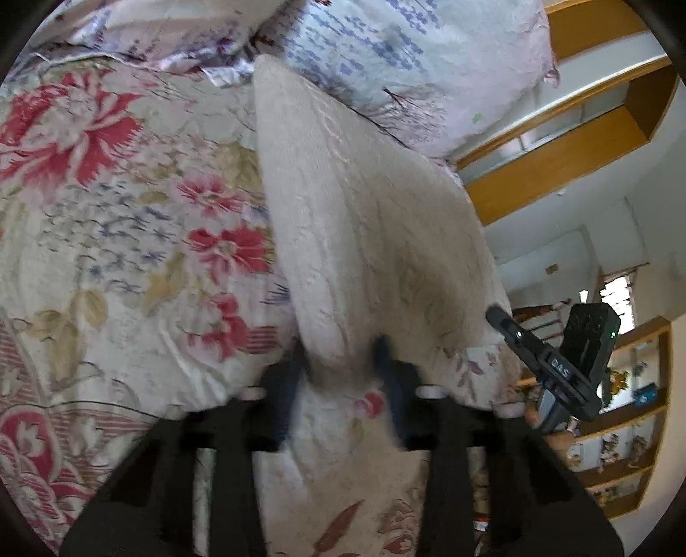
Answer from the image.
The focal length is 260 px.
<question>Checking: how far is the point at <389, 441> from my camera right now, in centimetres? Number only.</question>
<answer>15.3</answer>
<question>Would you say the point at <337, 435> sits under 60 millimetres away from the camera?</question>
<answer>No.</answer>
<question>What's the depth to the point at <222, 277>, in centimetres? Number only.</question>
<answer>11.7</answer>
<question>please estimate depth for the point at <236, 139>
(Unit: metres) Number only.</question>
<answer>0.149</answer>
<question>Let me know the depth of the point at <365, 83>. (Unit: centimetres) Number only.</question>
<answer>23.6</answer>
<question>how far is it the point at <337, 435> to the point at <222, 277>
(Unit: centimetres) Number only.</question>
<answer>10.4</answer>
